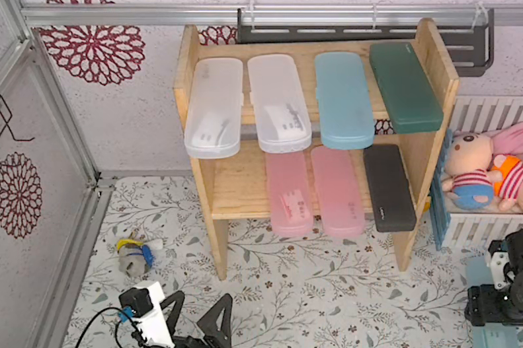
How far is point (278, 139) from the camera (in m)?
0.668
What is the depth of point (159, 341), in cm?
64.2
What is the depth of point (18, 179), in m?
0.979
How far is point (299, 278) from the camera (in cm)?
105.0
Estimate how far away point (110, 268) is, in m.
1.061
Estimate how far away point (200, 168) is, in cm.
78.8
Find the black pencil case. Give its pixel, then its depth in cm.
(391, 195), 89.6 cm
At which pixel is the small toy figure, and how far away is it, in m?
(135, 259), 1.016 m
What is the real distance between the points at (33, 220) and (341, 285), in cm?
66.1
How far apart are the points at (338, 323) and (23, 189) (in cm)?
69.1
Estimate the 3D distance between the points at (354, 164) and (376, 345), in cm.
35.2
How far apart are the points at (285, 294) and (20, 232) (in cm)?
54.9
